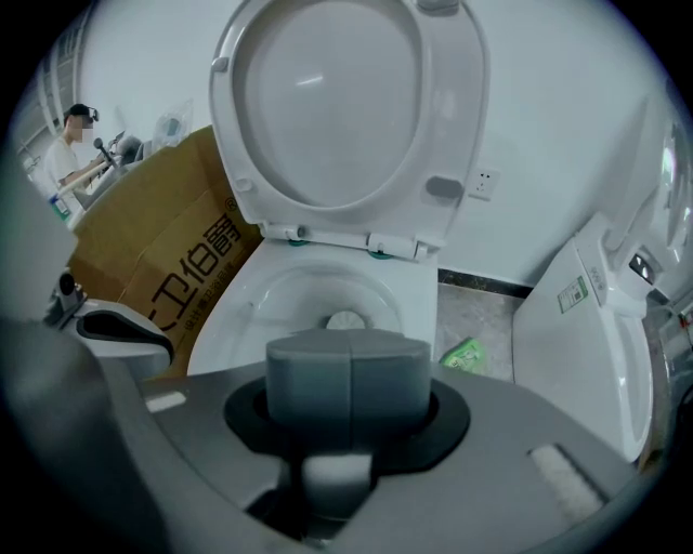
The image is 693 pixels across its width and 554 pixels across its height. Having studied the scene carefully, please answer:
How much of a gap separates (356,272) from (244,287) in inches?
8.34

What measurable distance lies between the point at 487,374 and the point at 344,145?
761 mm

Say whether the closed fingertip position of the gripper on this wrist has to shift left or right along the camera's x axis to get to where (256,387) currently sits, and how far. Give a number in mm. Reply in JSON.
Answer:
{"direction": "left", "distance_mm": 32}

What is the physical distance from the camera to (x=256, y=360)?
0.284 metres

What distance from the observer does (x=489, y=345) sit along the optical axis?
1.568 feet

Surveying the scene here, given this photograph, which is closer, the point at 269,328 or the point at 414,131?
the point at 414,131

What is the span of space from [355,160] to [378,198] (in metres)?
0.054

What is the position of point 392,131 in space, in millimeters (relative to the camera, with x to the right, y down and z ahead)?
(45, -151, 138)

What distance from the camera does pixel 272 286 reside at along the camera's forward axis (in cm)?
31.9

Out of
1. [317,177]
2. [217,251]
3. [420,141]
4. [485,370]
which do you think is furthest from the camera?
[485,370]

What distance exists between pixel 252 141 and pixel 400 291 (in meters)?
0.312

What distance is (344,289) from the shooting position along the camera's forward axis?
1.109 ft

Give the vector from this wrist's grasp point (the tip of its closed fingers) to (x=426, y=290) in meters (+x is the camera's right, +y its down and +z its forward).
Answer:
(0.119, -0.027, 0.120)

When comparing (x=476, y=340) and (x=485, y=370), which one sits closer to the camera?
(x=485, y=370)

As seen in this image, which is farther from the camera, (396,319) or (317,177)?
(396,319)

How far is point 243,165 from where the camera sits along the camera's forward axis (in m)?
0.200

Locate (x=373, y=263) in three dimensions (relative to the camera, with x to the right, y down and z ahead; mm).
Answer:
(38, -16, 268)

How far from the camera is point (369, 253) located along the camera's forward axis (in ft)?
0.893

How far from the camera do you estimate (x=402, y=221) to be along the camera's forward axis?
8.07 inches

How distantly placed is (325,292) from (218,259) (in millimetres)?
269

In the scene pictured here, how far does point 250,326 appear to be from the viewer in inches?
11.56

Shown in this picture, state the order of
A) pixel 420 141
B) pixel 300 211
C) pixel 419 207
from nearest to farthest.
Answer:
pixel 420 141
pixel 419 207
pixel 300 211

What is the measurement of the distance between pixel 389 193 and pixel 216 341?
35.0 cm

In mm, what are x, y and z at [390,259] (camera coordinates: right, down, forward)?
(67, -23, 265)

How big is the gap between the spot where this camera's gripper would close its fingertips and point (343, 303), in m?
0.254

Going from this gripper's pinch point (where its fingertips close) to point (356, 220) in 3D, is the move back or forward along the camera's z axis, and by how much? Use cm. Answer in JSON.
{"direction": "forward", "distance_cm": 12.4}

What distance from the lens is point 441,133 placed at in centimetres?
11.4
